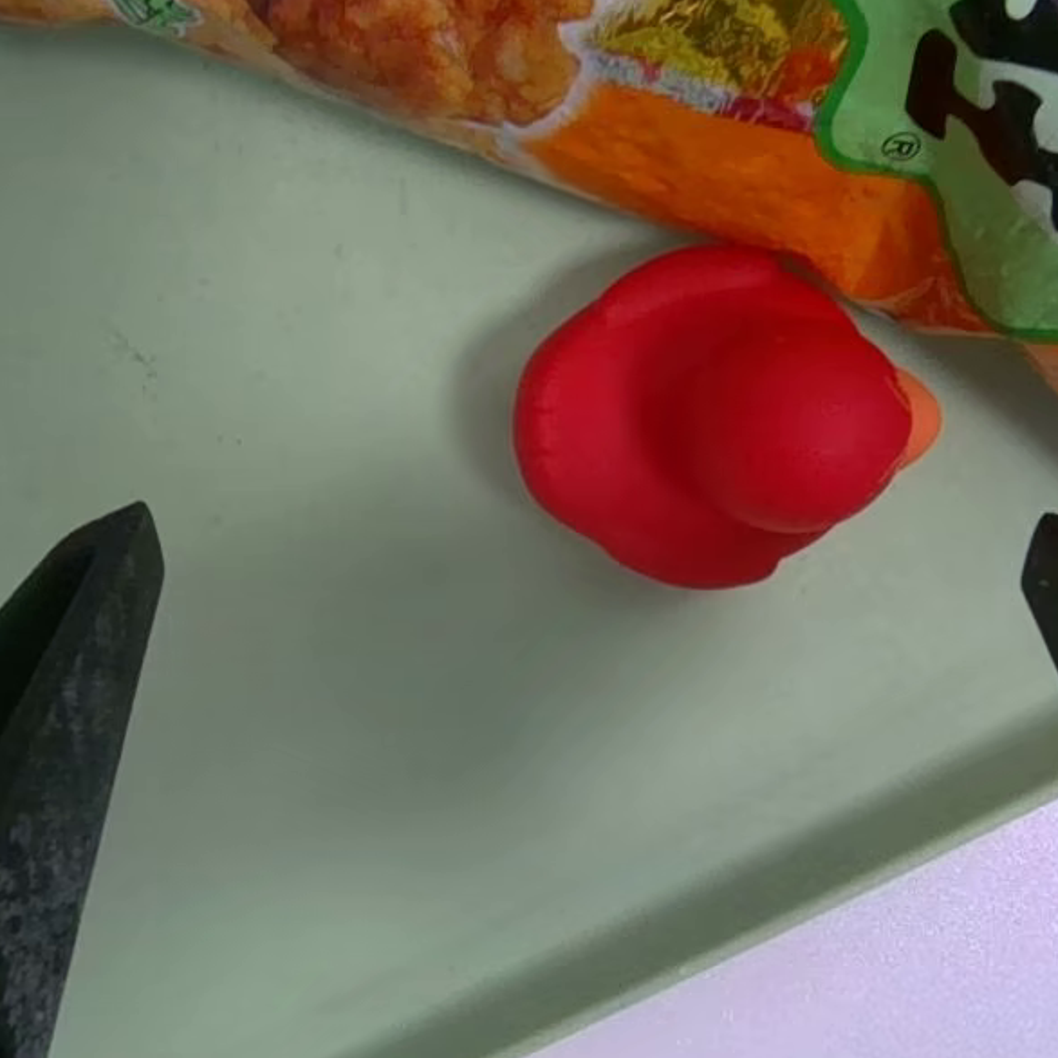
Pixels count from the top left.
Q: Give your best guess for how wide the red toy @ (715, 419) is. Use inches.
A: 1.7 inches
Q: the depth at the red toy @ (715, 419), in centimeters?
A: 14.2 centimeters
